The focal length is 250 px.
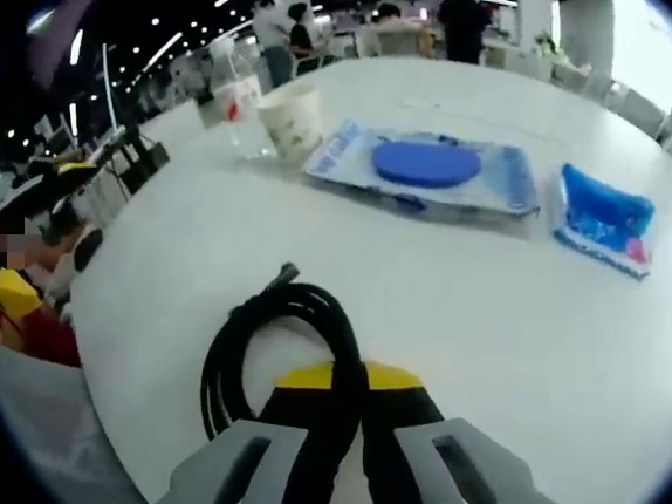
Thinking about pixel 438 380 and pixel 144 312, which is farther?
pixel 144 312

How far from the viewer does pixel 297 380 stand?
0.087m

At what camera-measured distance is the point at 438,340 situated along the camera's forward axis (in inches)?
4.93

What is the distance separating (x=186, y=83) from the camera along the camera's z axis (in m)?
3.505

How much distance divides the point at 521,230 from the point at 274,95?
0.293 metres

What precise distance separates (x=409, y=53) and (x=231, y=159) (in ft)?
7.354

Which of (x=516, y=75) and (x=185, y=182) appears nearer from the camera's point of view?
(x=185, y=182)

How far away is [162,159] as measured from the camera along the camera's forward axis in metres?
1.403

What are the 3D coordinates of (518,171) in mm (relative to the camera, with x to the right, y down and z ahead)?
(154, -70, 162)

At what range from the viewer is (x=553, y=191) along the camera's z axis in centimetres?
17.2

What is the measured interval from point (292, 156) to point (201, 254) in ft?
0.468

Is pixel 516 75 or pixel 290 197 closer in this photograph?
pixel 290 197

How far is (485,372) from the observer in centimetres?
10.6

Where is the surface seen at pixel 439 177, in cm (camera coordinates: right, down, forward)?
(8.6, -6.3, 18.8)

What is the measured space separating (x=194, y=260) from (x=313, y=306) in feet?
0.478

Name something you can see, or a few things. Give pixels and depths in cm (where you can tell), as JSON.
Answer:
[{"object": "white table", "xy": [496, 318], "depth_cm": 12.3}, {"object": "coiled black cable", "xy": [276, 344]}]

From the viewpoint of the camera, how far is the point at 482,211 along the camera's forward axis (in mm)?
162

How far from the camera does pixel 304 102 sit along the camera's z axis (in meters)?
0.218
